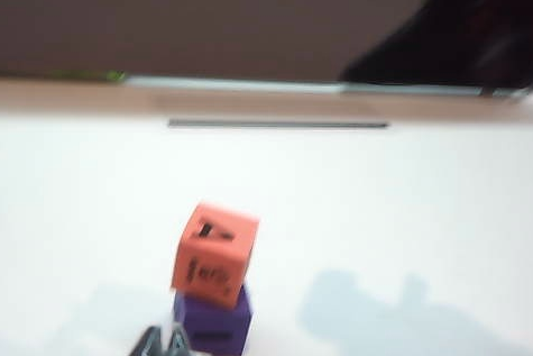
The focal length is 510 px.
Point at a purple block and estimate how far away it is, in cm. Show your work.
Location: (217, 329)
Edge pixels: (182, 326), (250, 321)
Span in the image = √((250 - 182)² + (326 - 321)²) = 68 px
Real span ≈ 5.0 cm
Distance from the camera = focal length × real span / span in the image = 510 × 5.0 / 68 = 37.5 cm
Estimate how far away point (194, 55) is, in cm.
81.2
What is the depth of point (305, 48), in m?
0.86
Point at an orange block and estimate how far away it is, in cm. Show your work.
Location: (219, 236)
Edge pixels: (200, 298), (227, 210)
Span in the image = √((227 - 200)² + (298 - 210)²) = 92 px
Real span ≈ 6.8 cm
Distance from the camera = focal length × real span / span in the image = 510 × 6.8 / 92 = 37.7 cm
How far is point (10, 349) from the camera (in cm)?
37.4
